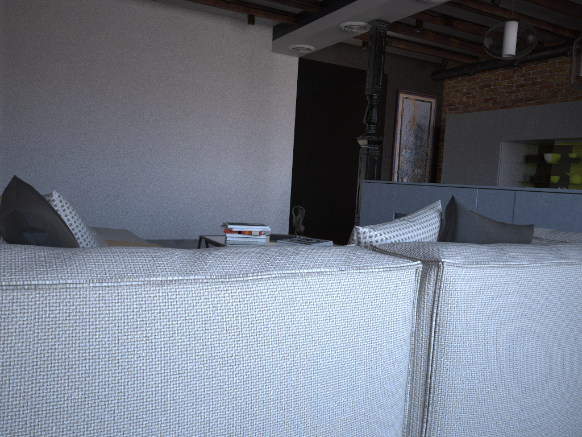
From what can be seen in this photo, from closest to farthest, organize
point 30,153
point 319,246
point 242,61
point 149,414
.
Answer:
point 149,414
point 319,246
point 30,153
point 242,61

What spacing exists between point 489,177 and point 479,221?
200 inches

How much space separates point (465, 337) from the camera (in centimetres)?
114

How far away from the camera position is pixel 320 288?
97 centimetres

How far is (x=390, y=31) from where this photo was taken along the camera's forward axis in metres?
5.92

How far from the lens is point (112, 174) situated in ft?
18.7

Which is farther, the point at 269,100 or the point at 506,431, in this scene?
the point at 269,100

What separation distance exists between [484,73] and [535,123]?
1.81 m

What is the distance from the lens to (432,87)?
307 inches

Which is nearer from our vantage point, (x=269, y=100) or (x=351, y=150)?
(x=269, y=100)

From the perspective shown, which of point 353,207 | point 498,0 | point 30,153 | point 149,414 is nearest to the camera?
point 149,414

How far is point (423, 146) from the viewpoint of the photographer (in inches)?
306

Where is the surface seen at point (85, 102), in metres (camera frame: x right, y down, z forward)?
(-2.24, -1.30, 5.49)

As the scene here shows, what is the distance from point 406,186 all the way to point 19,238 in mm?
3432

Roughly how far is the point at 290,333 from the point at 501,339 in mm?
569

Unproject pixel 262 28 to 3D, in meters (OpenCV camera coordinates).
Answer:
(-0.36, -2.45, 6.38)

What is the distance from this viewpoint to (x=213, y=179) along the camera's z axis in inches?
247

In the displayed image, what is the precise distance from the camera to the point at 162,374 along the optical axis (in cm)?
81

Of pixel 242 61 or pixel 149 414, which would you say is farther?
pixel 242 61

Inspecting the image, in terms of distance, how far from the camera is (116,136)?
568 cm

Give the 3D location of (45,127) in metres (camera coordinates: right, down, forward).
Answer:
(-2.60, -0.99, 5.33)

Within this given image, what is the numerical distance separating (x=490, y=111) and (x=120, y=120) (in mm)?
4446

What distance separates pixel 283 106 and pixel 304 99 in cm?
304
